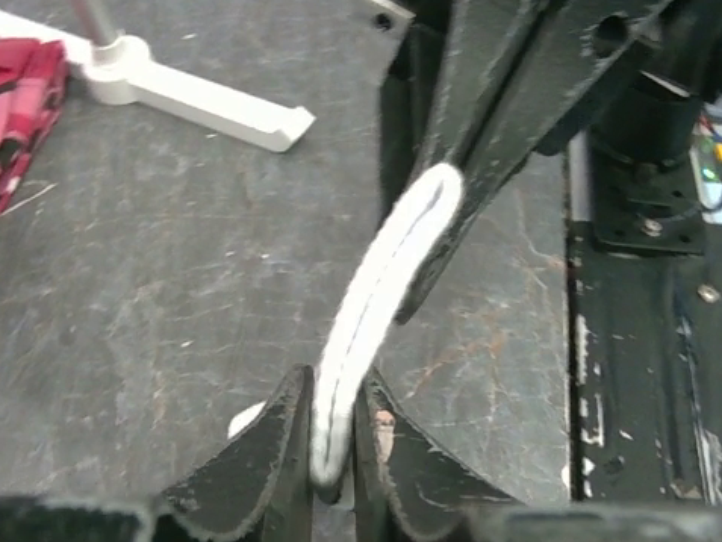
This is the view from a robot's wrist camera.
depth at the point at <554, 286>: 41.1 centimeters.
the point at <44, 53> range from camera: 52.6 centimeters.
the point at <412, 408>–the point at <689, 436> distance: 14.7 centimeters.
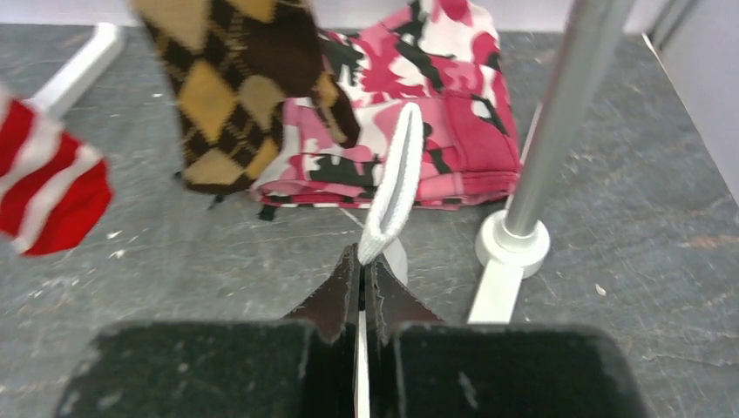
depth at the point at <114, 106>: 46.6 centimeters.
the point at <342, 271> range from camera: 11.2 centimeters.
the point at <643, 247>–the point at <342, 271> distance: 34.1 centimeters.
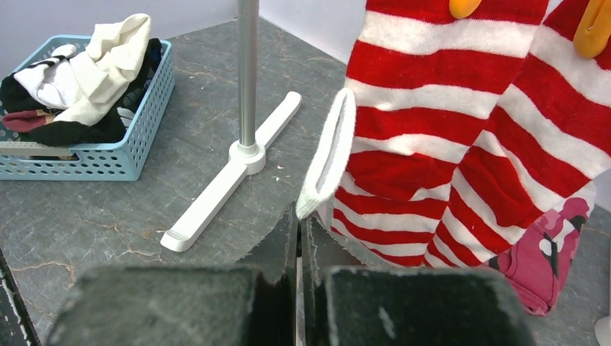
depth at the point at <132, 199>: 43.9 centimeters.
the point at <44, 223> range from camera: 40.3 centimeters.
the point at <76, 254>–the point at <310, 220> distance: 39.4 centimeters.
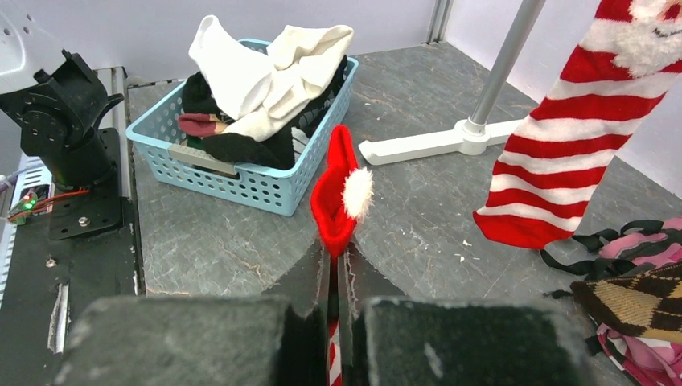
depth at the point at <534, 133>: 21.2 centimeters.
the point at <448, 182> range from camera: 49.2 centimeters.
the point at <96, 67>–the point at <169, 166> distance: 39.3 centimeters.
